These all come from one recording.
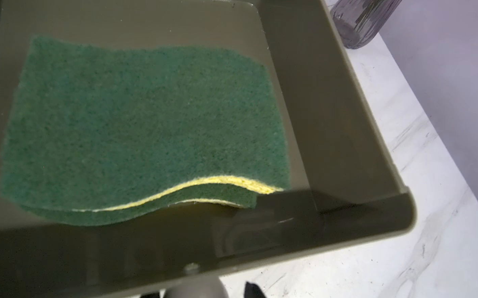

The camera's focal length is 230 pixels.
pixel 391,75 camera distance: 55.5cm
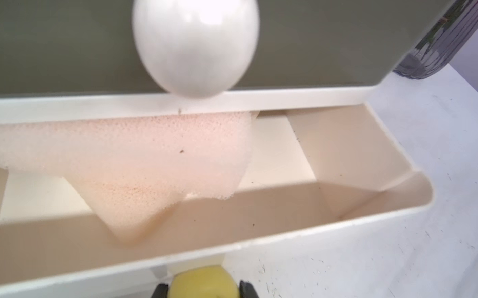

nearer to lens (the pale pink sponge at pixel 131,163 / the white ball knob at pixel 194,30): the white ball knob
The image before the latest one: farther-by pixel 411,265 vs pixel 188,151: 26.1cm
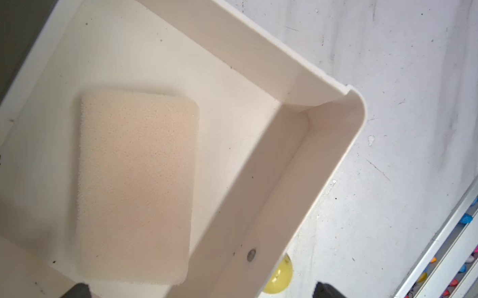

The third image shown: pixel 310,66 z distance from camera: 12.1cm
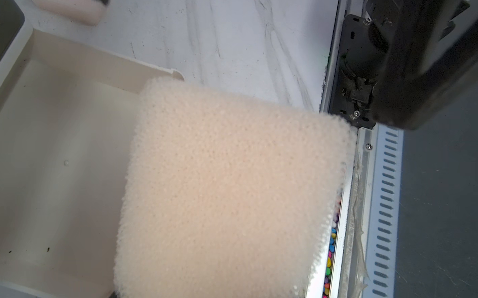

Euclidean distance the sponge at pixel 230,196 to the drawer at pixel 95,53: 21.6cm
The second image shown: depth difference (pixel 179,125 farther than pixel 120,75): 2.3cm
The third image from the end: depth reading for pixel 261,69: 8.8cm
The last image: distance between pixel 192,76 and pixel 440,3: 31.7cm
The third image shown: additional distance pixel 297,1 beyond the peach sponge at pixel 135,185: 12.5cm
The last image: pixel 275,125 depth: 7.2cm
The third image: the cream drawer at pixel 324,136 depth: 14.9cm
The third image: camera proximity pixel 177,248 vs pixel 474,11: pixel 177,248
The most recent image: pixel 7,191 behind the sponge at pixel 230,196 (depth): 11.7cm
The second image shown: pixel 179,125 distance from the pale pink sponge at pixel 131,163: 2.5cm
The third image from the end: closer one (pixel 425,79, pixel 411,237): pixel 411,237
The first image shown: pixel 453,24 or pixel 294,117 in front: pixel 294,117
